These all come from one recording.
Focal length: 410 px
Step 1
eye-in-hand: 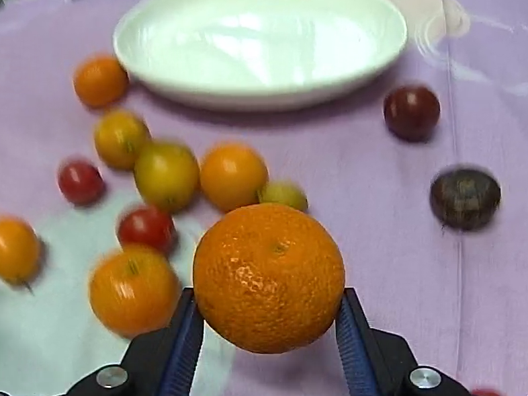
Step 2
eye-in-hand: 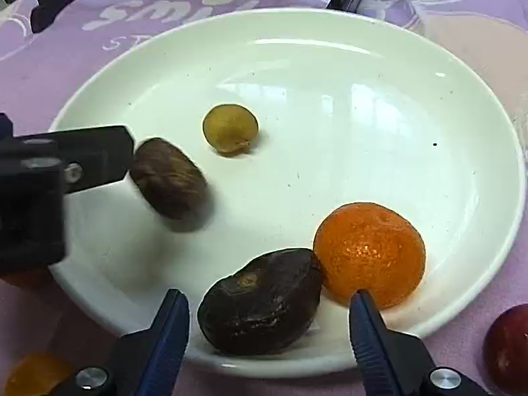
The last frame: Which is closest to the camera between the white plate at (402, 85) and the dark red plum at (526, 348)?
That would be the dark red plum.
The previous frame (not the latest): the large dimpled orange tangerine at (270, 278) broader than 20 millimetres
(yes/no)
Yes.
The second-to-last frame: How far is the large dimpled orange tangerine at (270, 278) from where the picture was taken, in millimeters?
I'd estimate 108 millimetres.
